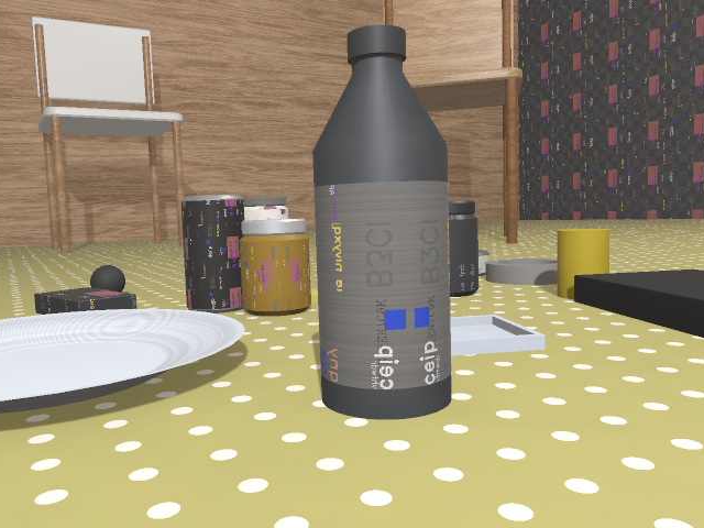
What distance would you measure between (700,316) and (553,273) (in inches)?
12.12

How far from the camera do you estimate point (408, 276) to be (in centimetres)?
27.4

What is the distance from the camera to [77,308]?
1.828 ft

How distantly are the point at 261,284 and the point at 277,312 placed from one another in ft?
0.107

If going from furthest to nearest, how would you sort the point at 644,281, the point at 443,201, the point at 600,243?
1. the point at 600,243
2. the point at 644,281
3. the point at 443,201

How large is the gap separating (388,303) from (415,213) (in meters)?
0.044

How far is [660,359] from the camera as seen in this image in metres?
0.375

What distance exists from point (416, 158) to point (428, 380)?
4.19 inches

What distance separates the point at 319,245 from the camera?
0.293 meters

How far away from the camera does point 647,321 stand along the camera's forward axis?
48.9 centimetres

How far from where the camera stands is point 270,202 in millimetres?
894

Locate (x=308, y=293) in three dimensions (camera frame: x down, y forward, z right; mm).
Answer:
(30, 585, -44)

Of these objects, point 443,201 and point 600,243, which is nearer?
point 443,201

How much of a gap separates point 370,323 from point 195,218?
14.15 inches

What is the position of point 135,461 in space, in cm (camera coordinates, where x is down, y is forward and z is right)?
(8.2, 23.7, -9.0)

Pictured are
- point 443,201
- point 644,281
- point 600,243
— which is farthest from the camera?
point 600,243

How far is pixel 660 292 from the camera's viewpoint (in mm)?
472

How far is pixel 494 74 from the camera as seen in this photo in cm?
152.5

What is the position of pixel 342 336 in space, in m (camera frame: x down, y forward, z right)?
(0.035, 0.283, -0.005)

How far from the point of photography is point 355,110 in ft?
0.910

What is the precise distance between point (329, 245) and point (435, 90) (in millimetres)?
1451
